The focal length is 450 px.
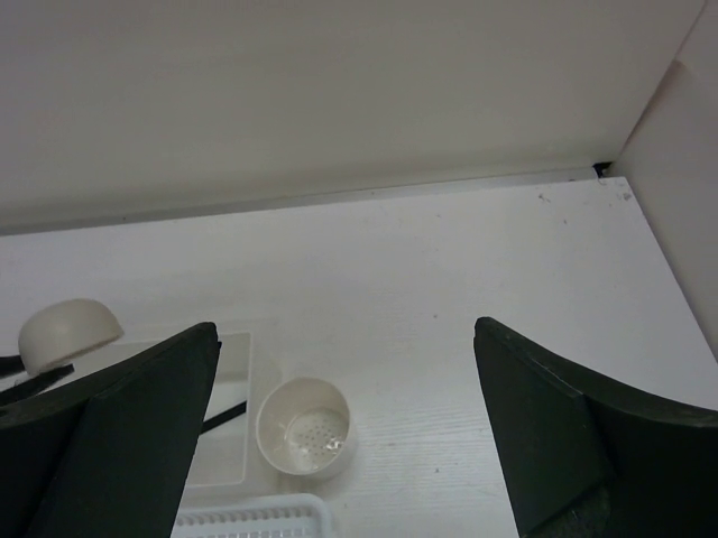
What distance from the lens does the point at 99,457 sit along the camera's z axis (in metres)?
0.08

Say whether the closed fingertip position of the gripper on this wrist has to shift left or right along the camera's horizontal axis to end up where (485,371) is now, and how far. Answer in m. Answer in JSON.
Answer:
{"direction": "right", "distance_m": 0.044}

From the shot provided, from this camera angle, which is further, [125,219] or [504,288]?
[125,219]

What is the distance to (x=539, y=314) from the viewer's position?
1.536 feet

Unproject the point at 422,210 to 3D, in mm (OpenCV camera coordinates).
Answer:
(76, -78, 554)

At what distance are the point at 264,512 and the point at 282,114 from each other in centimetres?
39.5

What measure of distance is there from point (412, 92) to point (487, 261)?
0.20 metres

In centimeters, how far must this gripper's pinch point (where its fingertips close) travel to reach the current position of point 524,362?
6.3

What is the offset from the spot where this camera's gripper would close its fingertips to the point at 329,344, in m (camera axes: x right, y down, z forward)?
(-0.029, 0.058, 0.322)

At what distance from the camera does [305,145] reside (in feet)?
1.73

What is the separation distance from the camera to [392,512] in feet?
1.26

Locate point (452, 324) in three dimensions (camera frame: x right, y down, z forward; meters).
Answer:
(0.097, 0.055, 0.470)

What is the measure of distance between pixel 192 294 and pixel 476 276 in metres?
0.33

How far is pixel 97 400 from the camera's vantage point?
0.273 ft

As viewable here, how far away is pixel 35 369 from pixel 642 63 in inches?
22.89

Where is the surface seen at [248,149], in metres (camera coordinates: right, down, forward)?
(-0.134, -0.146, 0.526)

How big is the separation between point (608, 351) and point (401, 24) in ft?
1.23

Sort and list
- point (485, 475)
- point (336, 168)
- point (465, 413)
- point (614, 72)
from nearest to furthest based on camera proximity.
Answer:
point (485, 475) < point (465, 413) < point (614, 72) < point (336, 168)

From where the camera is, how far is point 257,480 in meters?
0.34

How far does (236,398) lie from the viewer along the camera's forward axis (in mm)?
443

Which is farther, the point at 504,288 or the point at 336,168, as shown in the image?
the point at 336,168

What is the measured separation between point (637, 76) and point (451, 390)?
1.275ft

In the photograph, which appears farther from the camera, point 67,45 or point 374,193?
point 374,193

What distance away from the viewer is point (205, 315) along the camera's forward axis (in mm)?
502

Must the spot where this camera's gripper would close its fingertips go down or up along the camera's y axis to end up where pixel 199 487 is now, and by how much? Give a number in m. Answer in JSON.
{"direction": "down", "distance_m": 0.135}

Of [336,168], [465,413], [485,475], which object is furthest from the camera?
[336,168]

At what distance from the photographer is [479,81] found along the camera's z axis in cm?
46.3
